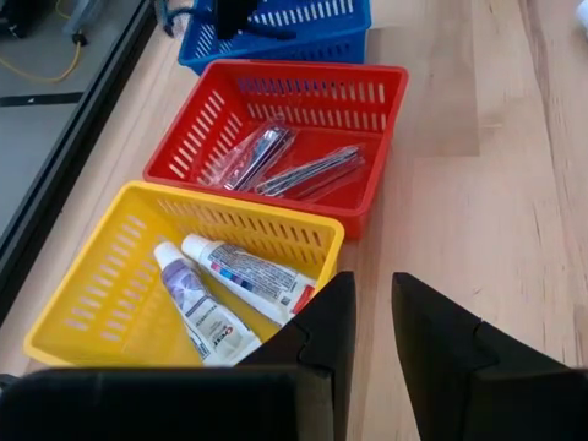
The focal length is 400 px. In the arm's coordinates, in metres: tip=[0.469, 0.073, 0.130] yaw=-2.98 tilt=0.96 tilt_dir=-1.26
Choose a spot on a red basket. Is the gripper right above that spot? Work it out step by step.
Red basket: pixel (311, 98)
Where the gripper would land: (408, 390)
Gap right in the image ≈ -0.049 m
Gap up in the image ≈ 0.195 m
Image right, in the arm's axes = (cos(yaw), sin(yaw)) = (cos(-2.98), sin(-2.98)) = (-0.987, -0.161)
Image up, in the arm's axes = (-sin(yaw), cos(yaw)) = (0.161, -0.987)
Move = gap right × image right + gap up × image up = -0.049 × (-0.987, -0.161) + 0.195 × (0.161, -0.987) = (0.080, -0.185) m
New position = tip + move = (0.469, 0.073) + (0.080, -0.185) = (0.549, -0.112) m
Length of the move = √(0.080² + (-0.185)²) = 0.202 m
Lined up (within 0.02 m)? 0.202 ≥ 0.02, so no
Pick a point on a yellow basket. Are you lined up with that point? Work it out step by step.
Yellow basket: pixel (104, 283)
Where the gripper would land: (408, 390)
Gap right in the image ≈ -0.179 m
Gap up in the image ≈ 0.061 m
Image right, in the arm's axes = (cos(yaw), sin(yaw)) = (cos(-2.98), sin(-2.98)) = (-0.987, -0.161)
Image up, in the arm's axes = (-sin(yaw), cos(yaw)) = (0.161, -0.987)
Move = gap right × image right + gap up × image up = -0.179 × (-0.987, -0.161) + 0.061 × (0.161, -0.987) = (0.186, -0.031) m
New position = tip + move = (0.469, 0.073) + (0.186, -0.031) = (0.655, 0.042) m
Length of the move = √(0.186² + (-0.031)²) = 0.189 m
Lined up (within 0.02 m)? 0.189 ≥ 0.02, so no
